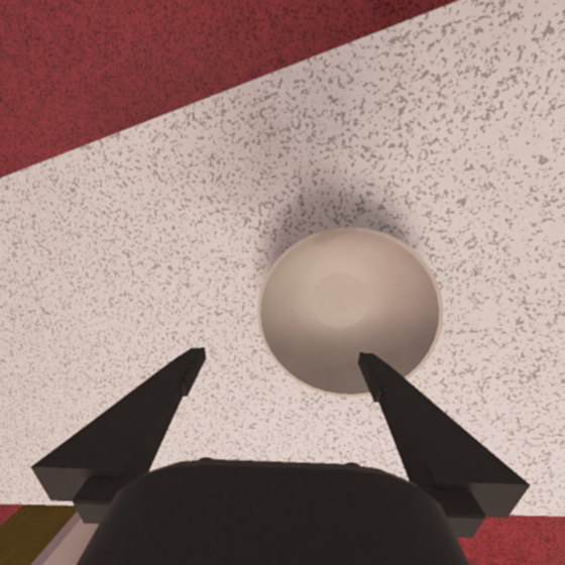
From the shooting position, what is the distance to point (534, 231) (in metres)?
0.20

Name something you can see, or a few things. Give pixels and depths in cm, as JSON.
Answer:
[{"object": "bowl", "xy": [348, 309], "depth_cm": 24.3}]

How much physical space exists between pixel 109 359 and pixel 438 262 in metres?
0.43

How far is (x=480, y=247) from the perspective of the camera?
0.702ft

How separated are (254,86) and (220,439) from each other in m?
0.42

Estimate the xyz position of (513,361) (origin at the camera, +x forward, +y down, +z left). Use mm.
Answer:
(232, 81, -236)

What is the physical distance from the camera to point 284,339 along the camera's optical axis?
0.763 feet

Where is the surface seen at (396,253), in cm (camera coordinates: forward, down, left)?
(19.1, -2.4, -9.6)

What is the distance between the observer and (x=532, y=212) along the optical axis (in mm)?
202

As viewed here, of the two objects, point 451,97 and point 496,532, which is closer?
point 451,97

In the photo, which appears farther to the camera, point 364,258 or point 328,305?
point 328,305

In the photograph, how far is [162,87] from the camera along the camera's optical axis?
3.576 ft

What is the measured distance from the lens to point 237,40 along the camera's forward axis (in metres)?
1.00

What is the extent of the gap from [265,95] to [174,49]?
1315 millimetres

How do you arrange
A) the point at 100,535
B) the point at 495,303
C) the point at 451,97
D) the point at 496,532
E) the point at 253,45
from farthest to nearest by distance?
the point at 496,532, the point at 253,45, the point at 495,303, the point at 451,97, the point at 100,535

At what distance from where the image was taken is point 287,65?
38.91 inches

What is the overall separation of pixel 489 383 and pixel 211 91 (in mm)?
1406

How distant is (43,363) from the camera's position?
341 millimetres
